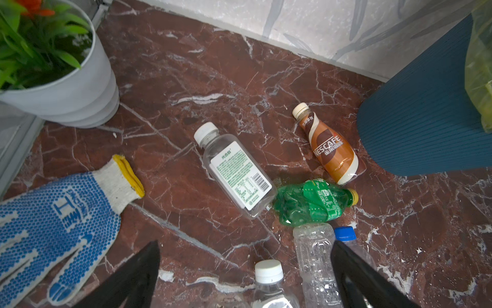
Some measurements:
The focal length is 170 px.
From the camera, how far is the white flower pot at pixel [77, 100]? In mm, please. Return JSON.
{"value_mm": 207}
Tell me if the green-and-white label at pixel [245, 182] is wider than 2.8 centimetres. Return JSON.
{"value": true}
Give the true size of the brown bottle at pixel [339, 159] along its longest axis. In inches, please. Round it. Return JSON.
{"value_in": 6}
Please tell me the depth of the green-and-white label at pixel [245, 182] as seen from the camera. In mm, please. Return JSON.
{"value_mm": 269}
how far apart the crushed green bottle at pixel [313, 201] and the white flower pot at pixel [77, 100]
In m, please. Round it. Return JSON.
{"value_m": 0.35}
